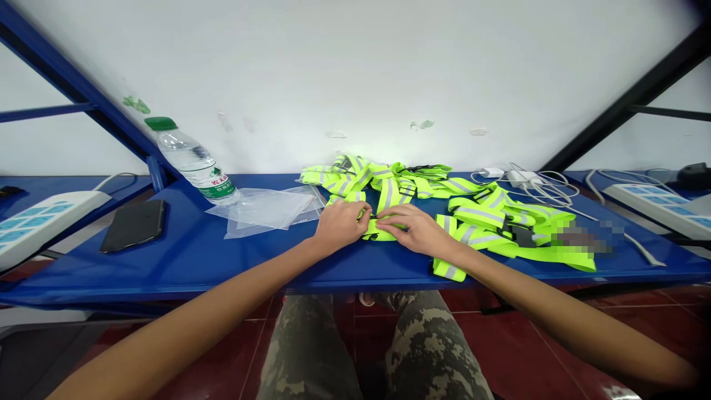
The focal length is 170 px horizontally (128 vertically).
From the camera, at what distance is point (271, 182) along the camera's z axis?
21.25 inches

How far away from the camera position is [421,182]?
18.17 inches

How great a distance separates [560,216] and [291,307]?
2.137 feet

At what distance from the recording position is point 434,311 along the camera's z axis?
0.424 meters

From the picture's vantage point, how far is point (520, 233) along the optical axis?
307mm

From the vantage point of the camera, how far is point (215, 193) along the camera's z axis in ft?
1.216

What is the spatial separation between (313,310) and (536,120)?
900 millimetres

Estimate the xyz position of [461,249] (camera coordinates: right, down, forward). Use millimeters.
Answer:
(150, 90, 246)

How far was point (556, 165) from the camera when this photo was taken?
53.9 cm

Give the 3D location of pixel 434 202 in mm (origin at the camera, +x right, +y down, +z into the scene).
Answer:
(196, 6, 430)

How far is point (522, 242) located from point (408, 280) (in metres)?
0.220

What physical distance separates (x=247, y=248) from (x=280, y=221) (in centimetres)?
42.4

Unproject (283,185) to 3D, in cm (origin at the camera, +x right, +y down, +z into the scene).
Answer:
(-22.3, -6.2, 54.4)

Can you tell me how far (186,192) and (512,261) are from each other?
0.872 m

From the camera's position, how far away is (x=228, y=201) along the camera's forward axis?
1.295ft

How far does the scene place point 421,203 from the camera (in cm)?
43.3

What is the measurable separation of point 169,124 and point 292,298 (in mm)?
557

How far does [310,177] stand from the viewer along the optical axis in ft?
1.430
